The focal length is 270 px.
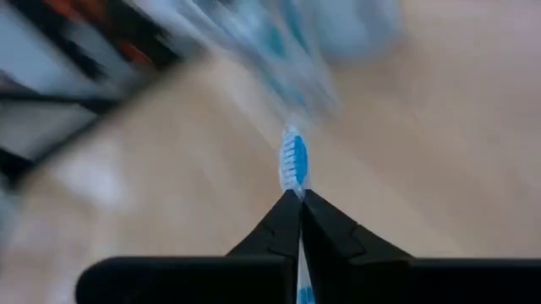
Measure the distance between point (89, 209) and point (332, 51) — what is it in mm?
364

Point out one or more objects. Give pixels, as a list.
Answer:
- blue toothbrush [293, 160]

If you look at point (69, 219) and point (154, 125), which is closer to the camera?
point (69, 219)

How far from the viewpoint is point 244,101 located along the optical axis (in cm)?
34.7

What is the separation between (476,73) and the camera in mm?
213

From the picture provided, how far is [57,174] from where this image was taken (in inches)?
18.66

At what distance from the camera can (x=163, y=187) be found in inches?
12.10

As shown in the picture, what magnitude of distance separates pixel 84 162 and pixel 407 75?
0.49m

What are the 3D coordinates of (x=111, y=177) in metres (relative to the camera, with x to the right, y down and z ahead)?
(-0.224, 0.034, 0.377)

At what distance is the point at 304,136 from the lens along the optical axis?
0.848 ft

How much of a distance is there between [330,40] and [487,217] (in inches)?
9.12

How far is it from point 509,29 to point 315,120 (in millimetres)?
177

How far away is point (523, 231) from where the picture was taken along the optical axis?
14.0 centimetres

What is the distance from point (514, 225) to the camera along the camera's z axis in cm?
14.3

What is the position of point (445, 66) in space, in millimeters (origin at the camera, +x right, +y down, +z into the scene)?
(149, -75, 233)

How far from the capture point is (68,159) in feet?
1.63

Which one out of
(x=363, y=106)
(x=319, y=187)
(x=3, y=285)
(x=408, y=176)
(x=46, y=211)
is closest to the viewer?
(x=408, y=176)

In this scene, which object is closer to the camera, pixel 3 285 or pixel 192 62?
pixel 3 285
